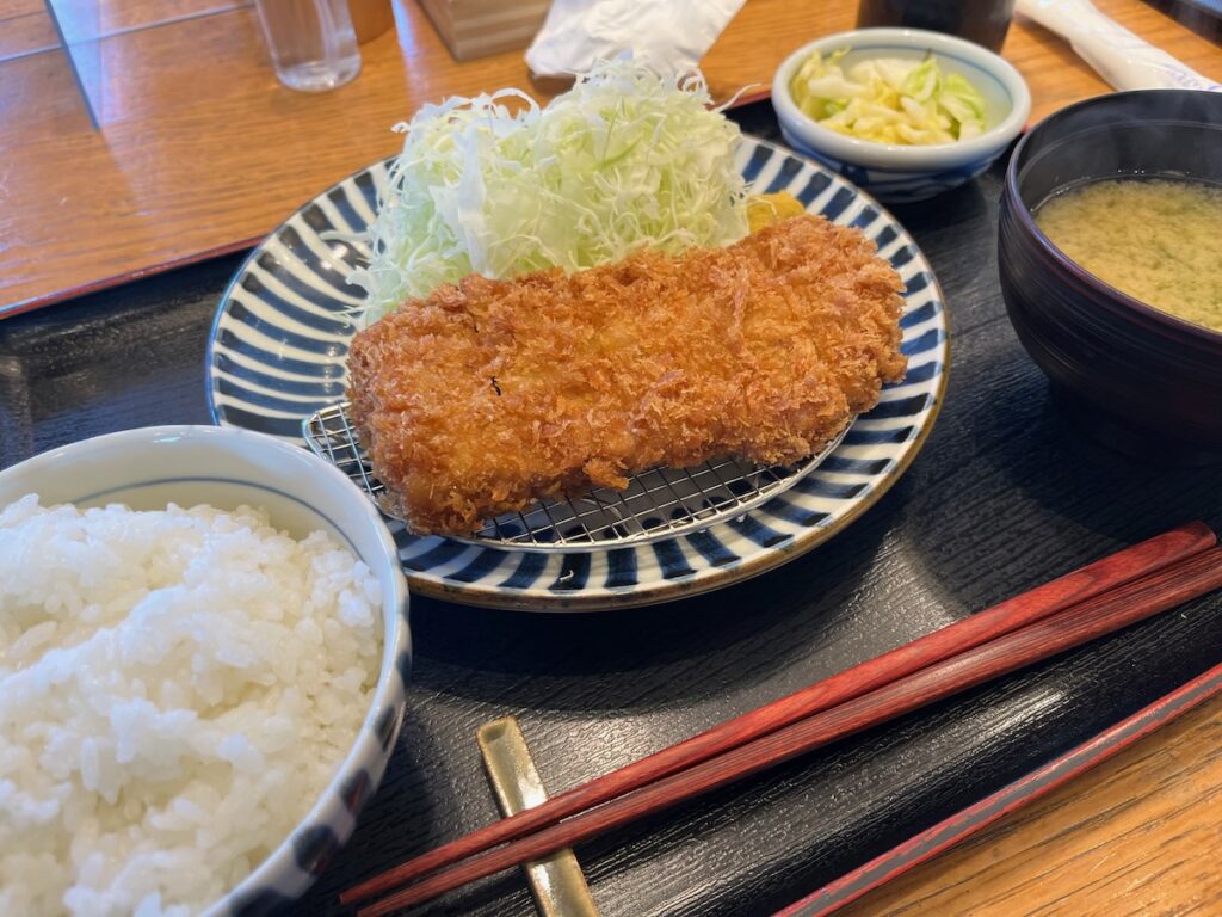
[request] Sanity check: how long is the small ceramic bowl at column 907, row 160 really, in cm?
[reply] 9.3 cm
[request] How long is it, the wooden chopstick at column 816, row 700, in cm?
[reply] 23.0 cm
[request] Need the bigger of the shredded cabbage at column 554, row 183 and the fried pork cutlet at column 622, row 368.
[reply] the fried pork cutlet
[request] Tell which is farther away: the wooden chopstick at column 816, row 700 or the shredded cabbage at column 554, row 183.
[reply] the shredded cabbage
[request] What is the real-world size of the pickled cabbage at column 889, row 99 at its longest, in cm?
[reply] 7.6 cm
[request] the depth at the small ceramic bowl at column 907, row 160, in cm?
[reply] 38.9 cm
[request] Tell me which of the fried pork cutlet at column 622, row 368 and the pickled cabbage at column 889, row 99 is more distant from the lens.
[reply] the pickled cabbage
